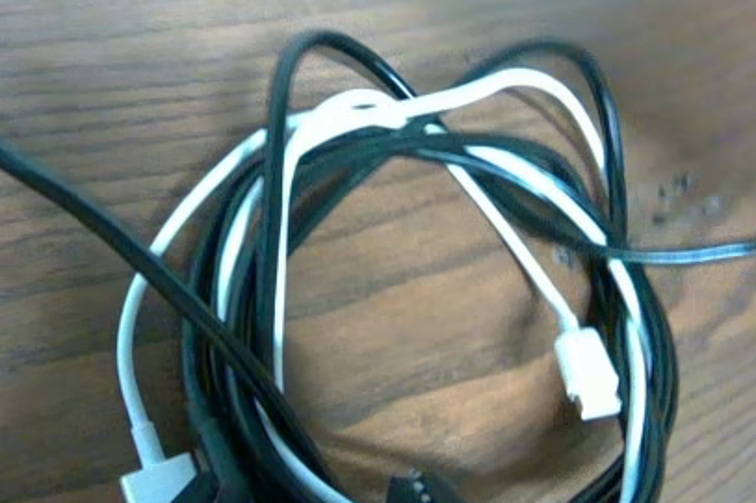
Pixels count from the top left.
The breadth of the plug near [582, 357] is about 1.2 cm.
